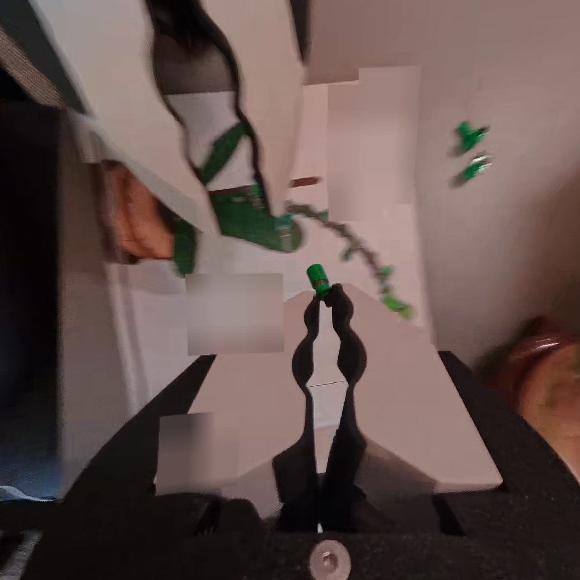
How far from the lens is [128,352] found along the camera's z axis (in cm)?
20.9

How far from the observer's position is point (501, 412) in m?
0.069

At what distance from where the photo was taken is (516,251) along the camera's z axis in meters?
0.204

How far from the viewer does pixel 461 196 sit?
0.207 meters

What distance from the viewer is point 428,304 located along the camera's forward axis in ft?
0.674

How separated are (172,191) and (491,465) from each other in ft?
0.430

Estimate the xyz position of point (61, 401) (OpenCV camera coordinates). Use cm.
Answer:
(-12.5, 6.4, 20.9)

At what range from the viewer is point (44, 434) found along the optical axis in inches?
12.94

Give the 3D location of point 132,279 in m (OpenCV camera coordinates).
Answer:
(-0.085, -0.004, 0.211)

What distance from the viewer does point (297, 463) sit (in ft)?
0.220

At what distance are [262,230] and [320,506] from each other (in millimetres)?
166

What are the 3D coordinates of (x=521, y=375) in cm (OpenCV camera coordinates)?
(12.9, 4.7, 17.7)

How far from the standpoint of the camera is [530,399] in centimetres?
15.2

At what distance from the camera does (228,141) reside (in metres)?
0.211
